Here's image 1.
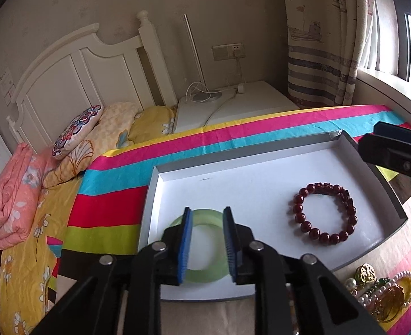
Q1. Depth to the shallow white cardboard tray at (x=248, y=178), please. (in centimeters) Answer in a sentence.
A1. The depth of the shallow white cardboard tray at (x=248, y=178) is 21.9 centimeters.

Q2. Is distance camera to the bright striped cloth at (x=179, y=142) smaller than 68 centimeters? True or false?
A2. true

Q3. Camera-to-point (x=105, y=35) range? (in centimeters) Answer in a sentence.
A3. The camera is separated from point (x=105, y=35) by 63.9 centimeters.

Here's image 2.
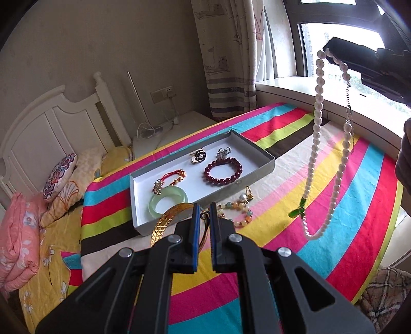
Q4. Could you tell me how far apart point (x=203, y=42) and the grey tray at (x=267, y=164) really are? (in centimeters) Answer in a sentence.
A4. Measured point to point, point (x=203, y=42) and the grey tray at (x=267, y=164) are 87.4 centimeters apart.

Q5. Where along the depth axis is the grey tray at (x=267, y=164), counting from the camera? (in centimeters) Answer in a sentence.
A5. The camera depth at the grey tray at (x=267, y=164) is 28.4 centimeters.

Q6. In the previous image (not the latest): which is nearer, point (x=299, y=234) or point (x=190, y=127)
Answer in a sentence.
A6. Measured from the camera, the closer of point (x=299, y=234) and point (x=190, y=127) is point (x=299, y=234).

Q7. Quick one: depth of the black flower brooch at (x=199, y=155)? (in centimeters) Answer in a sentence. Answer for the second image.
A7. As far as I can tell, the black flower brooch at (x=199, y=155) is 37.3 centimeters from the camera.

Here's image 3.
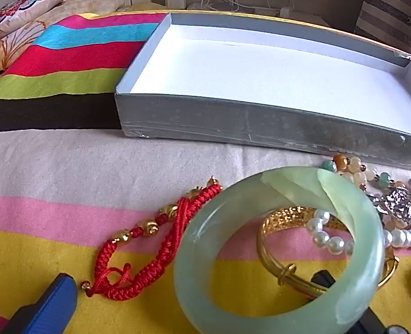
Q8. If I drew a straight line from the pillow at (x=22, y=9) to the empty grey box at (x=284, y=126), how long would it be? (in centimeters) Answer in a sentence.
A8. Between the pillow at (x=22, y=9) and the empty grey box at (x=284, y=126), the distance is 85.3 centimeters.

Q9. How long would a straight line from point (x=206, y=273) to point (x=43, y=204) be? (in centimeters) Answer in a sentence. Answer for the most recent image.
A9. The 3D distance between point (x=206, y=273) and point (x=43, y=204) comes to 10.0 centimeters.

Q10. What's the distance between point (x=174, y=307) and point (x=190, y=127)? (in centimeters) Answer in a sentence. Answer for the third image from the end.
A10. The 3D distance between point (x=174, y=307) and point (x=190, y=127) comes to 60.6 centimeters.

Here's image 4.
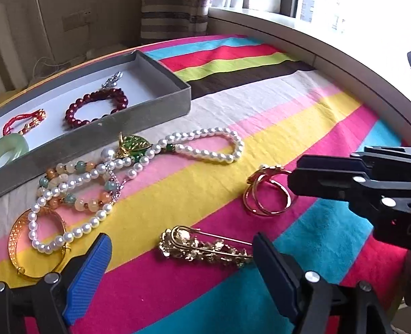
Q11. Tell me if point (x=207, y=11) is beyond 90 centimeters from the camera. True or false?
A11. false

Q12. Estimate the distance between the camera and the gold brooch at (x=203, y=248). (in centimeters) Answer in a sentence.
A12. In this image, the depth of the gold brooch at (x=203, y=248) is roughly 12.4 centimeters.

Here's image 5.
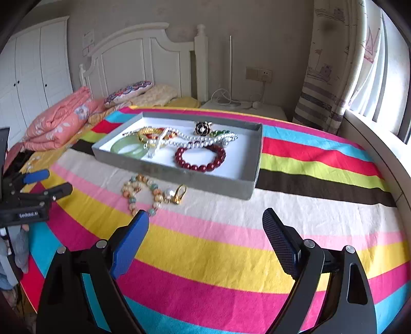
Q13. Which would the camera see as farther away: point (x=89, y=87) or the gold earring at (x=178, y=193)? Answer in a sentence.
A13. From the camera's viewpoint, the farther of point (x=89, y=87) and the gold earring at (x=178, y=193) is point (x=89, y=87).

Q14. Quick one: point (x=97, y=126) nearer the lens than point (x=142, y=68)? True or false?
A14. true

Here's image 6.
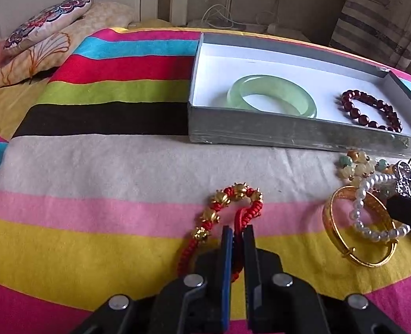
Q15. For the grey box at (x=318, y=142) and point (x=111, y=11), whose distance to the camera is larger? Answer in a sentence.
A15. Given the grey box at (x=318, y=142) and point (x=111, y=11), the farther one from the lens is point (x=111, y=11).

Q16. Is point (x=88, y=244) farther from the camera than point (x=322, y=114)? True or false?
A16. false

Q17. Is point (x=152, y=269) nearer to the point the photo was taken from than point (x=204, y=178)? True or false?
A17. true

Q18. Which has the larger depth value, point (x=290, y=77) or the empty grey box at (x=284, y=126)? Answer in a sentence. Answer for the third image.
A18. Of point (x=290, y=77) and the empty grey box at (x=284, y=126), the camera is farther from point (x=290, y=77).

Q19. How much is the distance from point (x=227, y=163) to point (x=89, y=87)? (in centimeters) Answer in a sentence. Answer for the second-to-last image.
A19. Point (x=227, y=163) and point (x=89, y=87) are 194.9 centimeters apart.

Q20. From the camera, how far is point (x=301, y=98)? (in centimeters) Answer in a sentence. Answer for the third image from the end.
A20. The range from the camera to point (x=301, y=98) is 27.0 centimeters.

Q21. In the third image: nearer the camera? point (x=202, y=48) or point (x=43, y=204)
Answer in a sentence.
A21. Comparing point (x=202, y=48) with point (x=43, y=204), the nearer to the camera is point (x=43, y=204).

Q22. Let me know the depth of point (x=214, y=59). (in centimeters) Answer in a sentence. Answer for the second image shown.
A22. Point (x=214, y=59) is at a depth of 74.2 centimeters.

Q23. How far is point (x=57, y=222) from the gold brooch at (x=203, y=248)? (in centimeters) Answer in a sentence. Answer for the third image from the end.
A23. The gold brooch at (x=203, y=248) lies at a distance from point (x=57, y=222) of about 11.3 centimeters.

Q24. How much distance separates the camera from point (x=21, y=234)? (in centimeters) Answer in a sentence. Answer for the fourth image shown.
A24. Point (x=21, y=234) sits 11.3 centimeters from the camera.

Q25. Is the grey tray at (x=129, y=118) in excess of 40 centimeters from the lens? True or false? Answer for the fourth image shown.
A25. false

